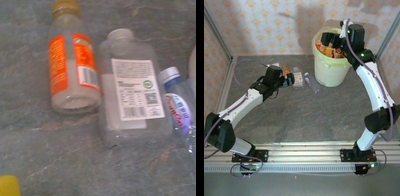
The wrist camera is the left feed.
Could you tell me how far to the left or right the white label @ x=131, y=98 is from the fingers, in mm? No need to be exact.
right by 7 mm
How far away does the white label @ x=131, y=98 sit from the point where this was shot?
(A) 51 mm (B) 157 mm (C) 89 mm (D) 274 mm
D
